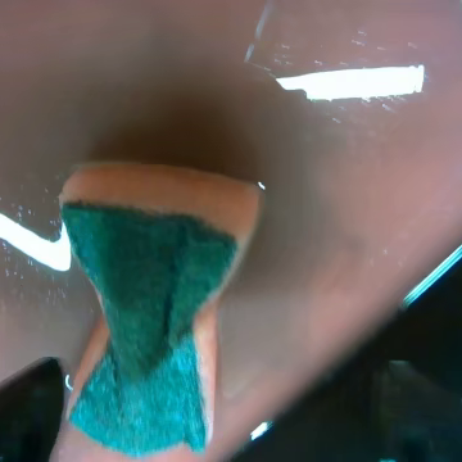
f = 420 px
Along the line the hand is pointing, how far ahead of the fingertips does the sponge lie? approx. 0.6 in
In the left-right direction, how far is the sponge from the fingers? left 0.5 in
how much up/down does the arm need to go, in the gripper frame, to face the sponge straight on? up 1.3 in
